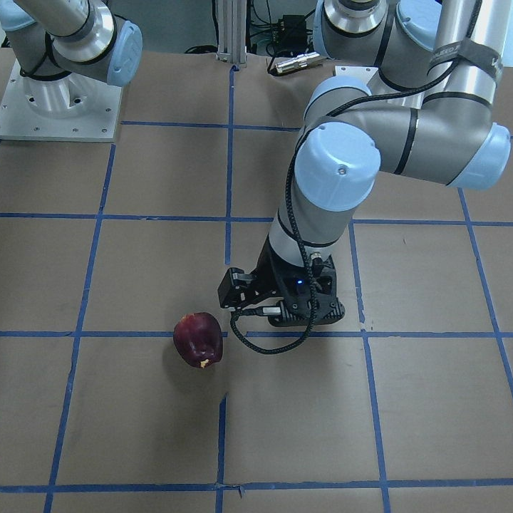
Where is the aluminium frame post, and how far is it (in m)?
(231, 40), 1.145 m
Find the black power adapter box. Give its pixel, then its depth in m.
(291, 33), 2.242 m
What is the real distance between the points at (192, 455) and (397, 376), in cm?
35.4
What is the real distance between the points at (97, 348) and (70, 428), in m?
0.13
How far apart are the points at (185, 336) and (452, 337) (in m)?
0.46
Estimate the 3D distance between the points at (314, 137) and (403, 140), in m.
0.12
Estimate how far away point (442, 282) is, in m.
0.92
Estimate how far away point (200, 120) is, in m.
1.10
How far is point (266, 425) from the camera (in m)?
0.78
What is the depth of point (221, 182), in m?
1.01
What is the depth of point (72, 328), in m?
0.84
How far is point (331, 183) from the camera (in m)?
0.45
